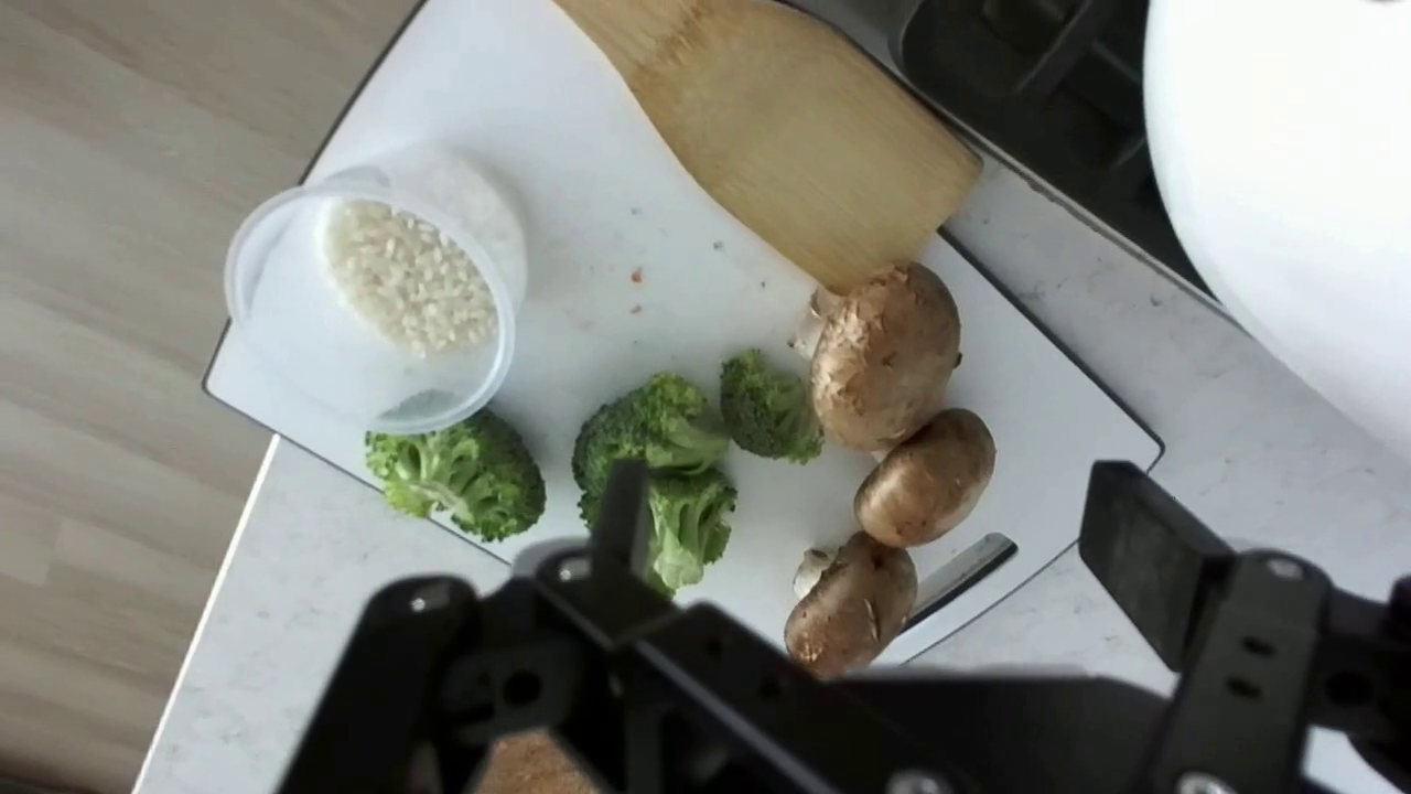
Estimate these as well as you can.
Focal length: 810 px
Comparing the lowest mushroom near (844, 621) with the larger mushroom near (884, 351), the nearer to the camera is the larger mushroom.
The lowest mushroom near (844, 621) and the board near (664, 290) are 5.3 inches apart.
Measured across, the larger mushroom near (884, 351) comes to 1.9 inches.
